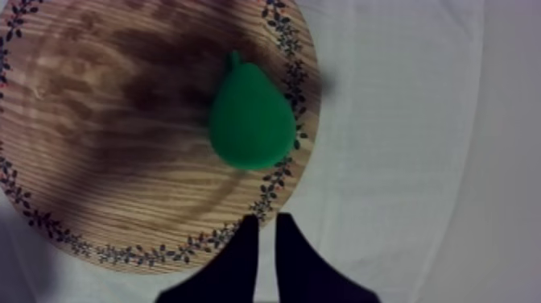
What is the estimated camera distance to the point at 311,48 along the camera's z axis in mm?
248

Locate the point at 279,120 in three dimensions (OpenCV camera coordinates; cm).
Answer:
(0.0, -2.2, 21.2)

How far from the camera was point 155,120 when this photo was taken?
9.34 inches

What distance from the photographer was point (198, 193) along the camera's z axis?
264mm

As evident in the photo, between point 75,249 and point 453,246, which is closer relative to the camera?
point 75,249

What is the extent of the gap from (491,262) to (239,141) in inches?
14.44

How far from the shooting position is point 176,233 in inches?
10.46

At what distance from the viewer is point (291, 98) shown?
0.852 ft

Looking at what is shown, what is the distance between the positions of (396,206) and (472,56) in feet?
0.670

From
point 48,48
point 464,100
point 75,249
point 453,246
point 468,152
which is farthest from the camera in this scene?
point 453,246

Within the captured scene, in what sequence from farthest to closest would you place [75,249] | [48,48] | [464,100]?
[464,100] > [75,249] > [48,48]

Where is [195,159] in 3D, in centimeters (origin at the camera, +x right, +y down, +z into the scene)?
(-7.0, 0.6, 25.6)

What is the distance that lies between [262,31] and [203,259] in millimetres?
209

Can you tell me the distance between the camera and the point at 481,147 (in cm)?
34.6

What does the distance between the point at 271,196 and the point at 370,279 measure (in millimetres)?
205

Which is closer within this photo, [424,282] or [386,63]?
[386,63]

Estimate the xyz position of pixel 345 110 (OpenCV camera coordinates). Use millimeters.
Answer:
(61, -39, 285)

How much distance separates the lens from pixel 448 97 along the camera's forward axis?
1.041ft

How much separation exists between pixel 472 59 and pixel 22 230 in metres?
0.526

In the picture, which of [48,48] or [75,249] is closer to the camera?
[48,48]

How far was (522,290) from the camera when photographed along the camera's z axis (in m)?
0.281

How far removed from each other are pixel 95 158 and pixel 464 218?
444mm

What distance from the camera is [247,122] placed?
0.209 metres
